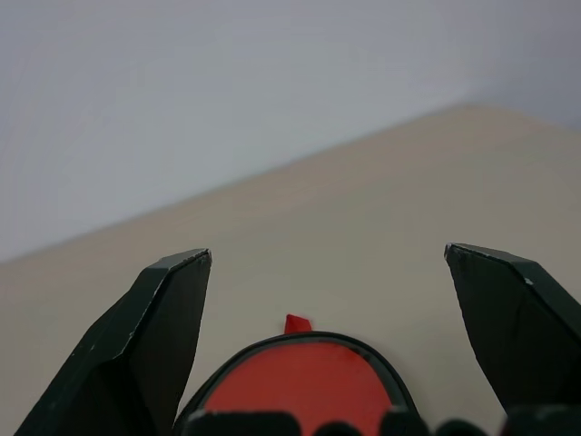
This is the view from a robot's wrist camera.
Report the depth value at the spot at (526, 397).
7.0 centimetres.

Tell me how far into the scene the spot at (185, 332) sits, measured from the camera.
8.1 centimetres.

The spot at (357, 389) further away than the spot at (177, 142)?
No.

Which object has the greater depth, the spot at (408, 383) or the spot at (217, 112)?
The spot at (217, 112).

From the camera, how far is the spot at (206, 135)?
56.2 centimetres.

